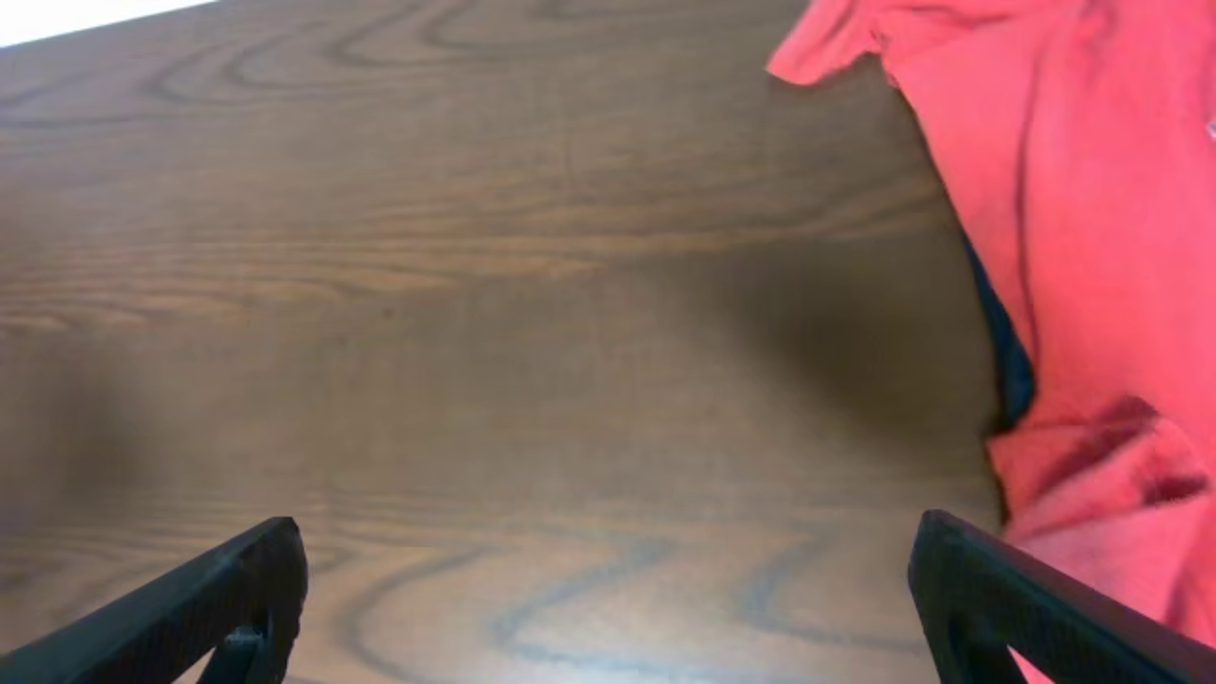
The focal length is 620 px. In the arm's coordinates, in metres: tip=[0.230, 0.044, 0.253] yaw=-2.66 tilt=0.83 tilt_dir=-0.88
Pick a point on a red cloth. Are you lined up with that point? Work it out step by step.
Red cloth: at (1057, 88)
Going straight down, the gripper lands at: (707, 582)
Offset right in the picture ≈ 0.213 m
Offset up in the picture ≈ 0.261 m
Picture right, in the arm's axes = (cos(yaw), sin(yaw)) = (cos(-2.66), sin(-2.66)) = (-0.886, -0.463)
Picture up, in the arm's axes = (-sin(yaw), cos(yaw)) = (0.463, -0.886)
Move = offset right * picture right + offset up * picture up = 0.213 * (-0.886, -0.463) + 0.261 * (0.463, -0.886) = (-0.068, -0.330) m
New position = tip + move = (0.230, 0.044) + (-0.068, -0.330) = (0.162, -0.286) m
Length of the move = sqrt((-0.068)^2 + (-0.330)^2) = 0.337 m
Lined up (within 0.02 m)? 0.337 >= 0.02, so no
